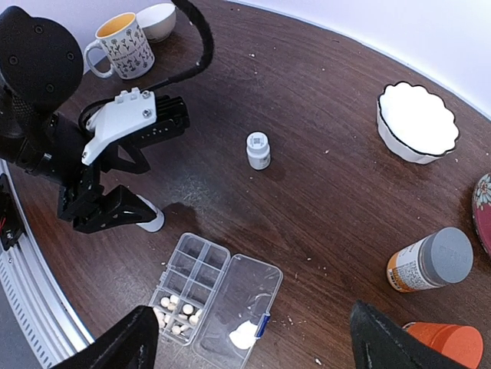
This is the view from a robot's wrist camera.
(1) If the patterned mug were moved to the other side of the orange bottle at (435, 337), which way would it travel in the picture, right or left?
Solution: right
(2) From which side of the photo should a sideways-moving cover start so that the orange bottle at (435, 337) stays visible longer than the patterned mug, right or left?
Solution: left
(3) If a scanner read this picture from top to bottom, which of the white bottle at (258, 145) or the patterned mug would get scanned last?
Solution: the white bottle
